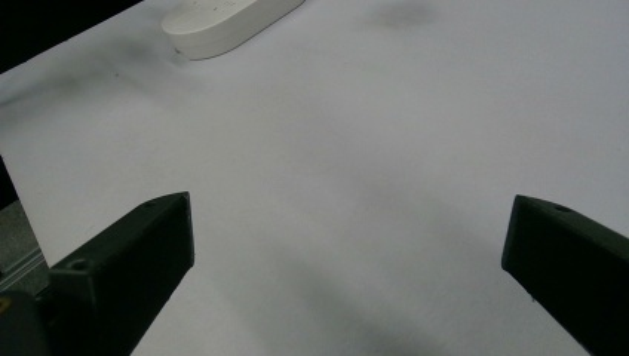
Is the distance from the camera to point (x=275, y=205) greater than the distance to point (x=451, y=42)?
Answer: Nope
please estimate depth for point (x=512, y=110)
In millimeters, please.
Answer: About 195 mm
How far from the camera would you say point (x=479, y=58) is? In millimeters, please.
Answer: About 231 mm
